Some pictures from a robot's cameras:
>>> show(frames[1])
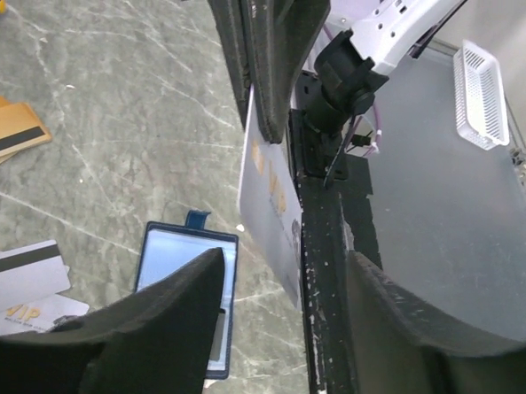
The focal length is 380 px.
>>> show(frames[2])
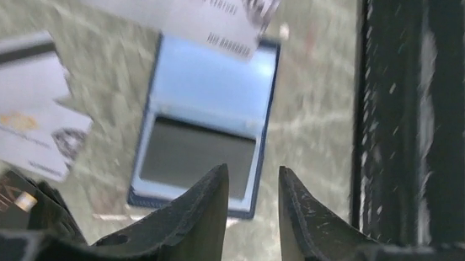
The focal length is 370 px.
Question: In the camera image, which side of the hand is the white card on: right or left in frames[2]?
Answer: Left.

